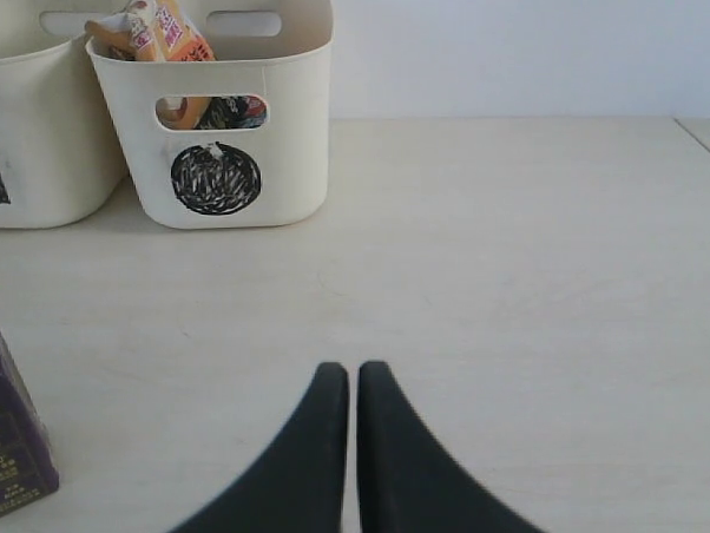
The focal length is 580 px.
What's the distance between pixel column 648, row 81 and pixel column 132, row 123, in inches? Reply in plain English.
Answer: The real-world distance between pixel column 648, row 81 and pixel column 132, row 123 is approximately 21.1 inches.
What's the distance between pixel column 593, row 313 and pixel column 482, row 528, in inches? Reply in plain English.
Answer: The real-world distance between pixel column 593, row 313 and pixel column 482, row 528 is approximately 14.4 inches.
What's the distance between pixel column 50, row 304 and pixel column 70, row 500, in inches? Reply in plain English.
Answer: The real-world distance between pixel column 50, row 304 and pixel column 70, row 500 is approximately 6.5 inches.
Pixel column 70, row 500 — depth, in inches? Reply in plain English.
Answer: The camera is separated from pixel column 70, row 500 by 11.7 inches.
